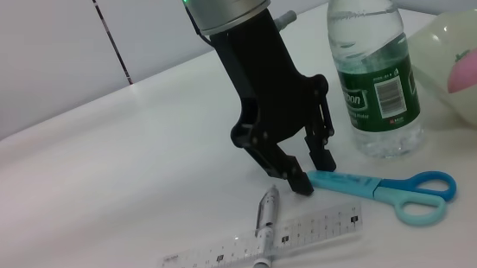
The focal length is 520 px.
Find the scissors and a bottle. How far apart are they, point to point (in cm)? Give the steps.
Scissors: pixel (389, 191), depth ≈ 39.1 cm
Bottle: pixel (368, 41), depth ≈ 38.7 cm
Difference across the image ≈ 11.3 cm
Depth difference = 39.1 - 38.7 = 0.4 cm
Total distance = √(difference across the image² + depth difference²) = √(11.3² + 0.4²) = 11.3 cm
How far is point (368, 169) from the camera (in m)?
0.43
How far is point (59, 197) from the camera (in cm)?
54.5
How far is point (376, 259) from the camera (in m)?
0.34
